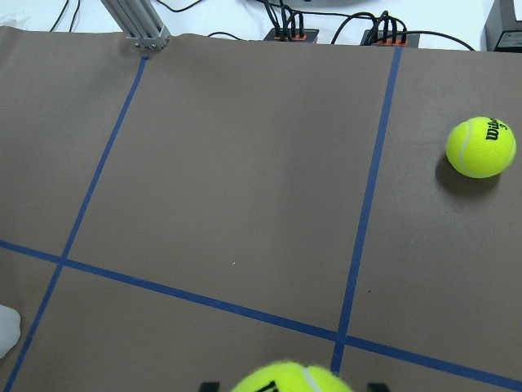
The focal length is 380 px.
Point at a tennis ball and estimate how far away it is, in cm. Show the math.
Location: (481, 146)
Opposite edges: (481, 117), (481, 177)
Size in the image = 177 - 117 = 60 px
Real size: about 6.6 cm
Distance = focal length * real size / size in the image = 380 * 6.6 / 60 = 41.8 cm
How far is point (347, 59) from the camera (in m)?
0.55
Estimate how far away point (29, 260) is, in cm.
54.6
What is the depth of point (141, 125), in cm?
58.9
